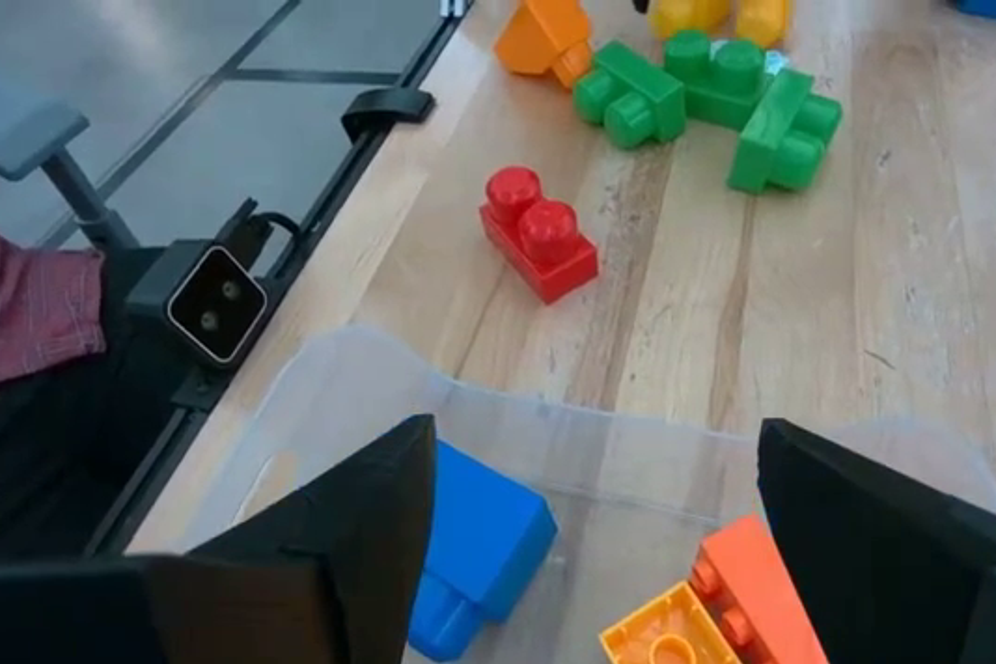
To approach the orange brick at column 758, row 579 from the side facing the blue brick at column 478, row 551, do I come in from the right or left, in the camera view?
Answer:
left
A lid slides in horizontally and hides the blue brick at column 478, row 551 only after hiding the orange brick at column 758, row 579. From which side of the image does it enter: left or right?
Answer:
right
